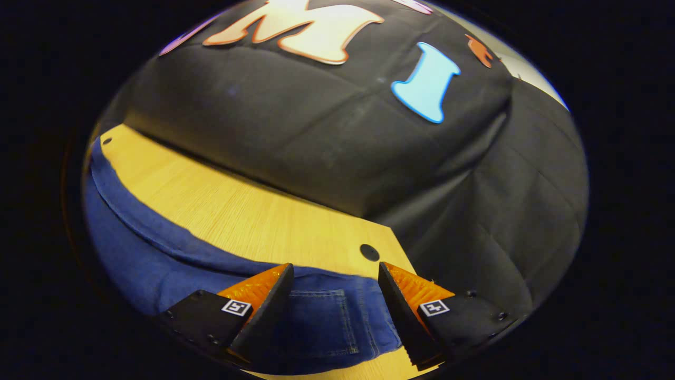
How far is pixel column 411, row 79 from where the picture was taken? Report lengths in centimetres. Round it. Digits only.
=> 29
Please determine how far apart the back pocket at column 321, row 316 and pixel column 209, row 209 are. Report lengths in centimetres. Round it. Digits only.
=> 25
i need the depth for the back pocket at column 321, row 316
Report lengths in centimetres. Round it. Digits only.
=> 16
Which sits in front relative to the camera, pixel column 346, row 282 or pixel column 372, row 240?
=> pixel column 346, row 282
I need to know: is pixel column 209, row 209 over 48 centimetres from the camera?
=> Nope.
What depth would a depth sensor at the camera report for pixel column 214, row 267? Report lengths in centimetres. Round it. Digits only.
=> 14
Say the depth of pixel column 384, row 185. Report lengths in centimetres. Round it. Digits only.
=> 47
distance camera pixel column 385, row 276
Report lengths in centimetres. Round it. Digits only.
=> 12
